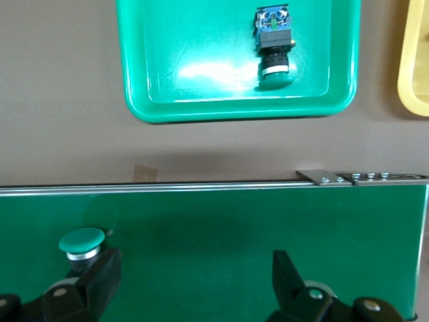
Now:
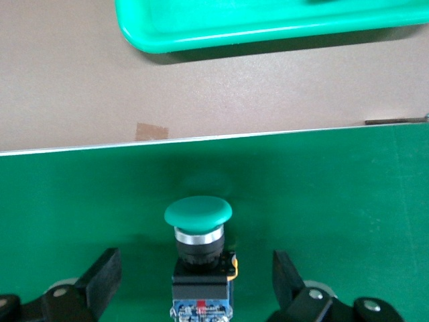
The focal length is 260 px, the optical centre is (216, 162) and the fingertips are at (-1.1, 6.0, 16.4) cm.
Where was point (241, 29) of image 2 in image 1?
[211, 109]
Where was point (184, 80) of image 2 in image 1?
[171, 136]
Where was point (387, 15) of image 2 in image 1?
[307, 108]
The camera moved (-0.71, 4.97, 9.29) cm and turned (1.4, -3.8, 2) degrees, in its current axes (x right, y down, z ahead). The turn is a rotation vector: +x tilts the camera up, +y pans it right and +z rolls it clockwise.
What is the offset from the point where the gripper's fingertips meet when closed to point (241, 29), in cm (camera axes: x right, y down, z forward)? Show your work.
Match in image 1: (211, 109)
Lens distortion: small
With the camera's turn undone = (211, 109) rotated by (-1.4, 3.8, -2) degrees = (227, 115)
Disparity in y = 115 - 29 = 86 px
Pixels from centre = 115 - 162 = -47 px
Depth = (focal length × move down - pixels from centre × move ahead) / disparity = (260 × 4.97 - (-47) × 9.29) / 86 = (1292.2 - (-436.63)) / 86 = 1728.83 / 86 = 20.1 cm
Right of the camera = (x - centre x) × depth / focal length = (241 - 216) × 20.1 / 260 = 1.9 cm
Down from the camera = (y - centre y) × depth / focal length = (29 - 162) × 20.1 / 260 = -10.3 cm
From the fingertips = (right, down, depth) - fingertips = (1.9, -10.3, 20.1) - (-1.1, 6.0, 16.4) = (3.0, -16.3, 3.7) cm
Would the fingertips close on that exact spot? no
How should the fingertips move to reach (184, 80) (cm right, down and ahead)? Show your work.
Match in image 1: (171, 136)
Lens distortion: small
With the camera's turn undone = (171, 136) rotated by (-1.4, 3.8, -2) degrees = (188, 144)
Disparity in y = 144 - 80 = 64 px
Pixels from centre = 144 - 162 = -18 px
Depth = (focal length × move down - pixels from centre × move ahead) / disparity = (260 × 4.97 - (-18) × 9.29) / 64 = (1292.2 - (-167.22)) / 64 = 1459.42 / 64 = 22.8 cm
Right of the camera = (x - centre x) × depth / focal length = (184 - 216) × 22.8 / 260 = -2.8 cm
Down from the camera = (y - centre y) × depth / focal length = (80 - 162) × 22.8 / 260 = -7.2 cm
From the fingertips = (right, down, depth) - fingertips = (-2.8, -7.2, 22.8) - (-1.1, 6.0, 16.4) = (-1.7, -13.2, 6.4) cm
Would the fingertips close on that exact spot? no
